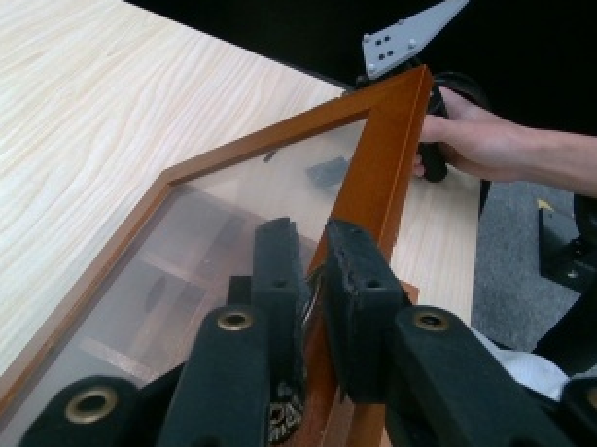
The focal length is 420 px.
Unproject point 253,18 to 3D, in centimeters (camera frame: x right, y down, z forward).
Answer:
(-6.5, -29.6, 60.6)

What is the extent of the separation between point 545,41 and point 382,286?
0.572 metres

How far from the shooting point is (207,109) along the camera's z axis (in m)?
0.439

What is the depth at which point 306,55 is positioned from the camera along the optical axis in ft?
2.039

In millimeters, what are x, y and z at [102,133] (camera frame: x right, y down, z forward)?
(-185, -85, 384)

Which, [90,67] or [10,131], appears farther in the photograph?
[90,67]

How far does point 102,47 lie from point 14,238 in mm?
259

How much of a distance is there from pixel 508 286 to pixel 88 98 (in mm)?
1320

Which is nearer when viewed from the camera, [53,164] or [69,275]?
[69,275]

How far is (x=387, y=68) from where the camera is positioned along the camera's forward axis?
13.10 inches

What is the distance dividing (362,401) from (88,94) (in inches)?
16.81

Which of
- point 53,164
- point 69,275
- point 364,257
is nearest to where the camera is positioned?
point 364,257

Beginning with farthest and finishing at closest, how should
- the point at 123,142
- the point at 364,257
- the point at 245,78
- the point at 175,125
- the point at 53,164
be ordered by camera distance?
1. the point at 245,78
2. the point at 175,125
3. the point at 123,142
4. the point at 53,164
5. the point at 364,257

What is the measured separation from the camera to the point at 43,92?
15.55 inches

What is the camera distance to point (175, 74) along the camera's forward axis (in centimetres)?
46.0

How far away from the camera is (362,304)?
0.078 m

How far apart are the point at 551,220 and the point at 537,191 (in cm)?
17.0

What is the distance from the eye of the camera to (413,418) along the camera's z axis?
0.234 ft

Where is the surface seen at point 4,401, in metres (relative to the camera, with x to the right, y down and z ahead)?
(-0.157, 0.095, 0.212)

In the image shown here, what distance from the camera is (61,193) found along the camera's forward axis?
1.098ft

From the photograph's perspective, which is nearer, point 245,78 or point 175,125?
point 175,125

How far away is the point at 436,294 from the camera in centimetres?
37.5

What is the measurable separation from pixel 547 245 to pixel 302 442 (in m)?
1.630
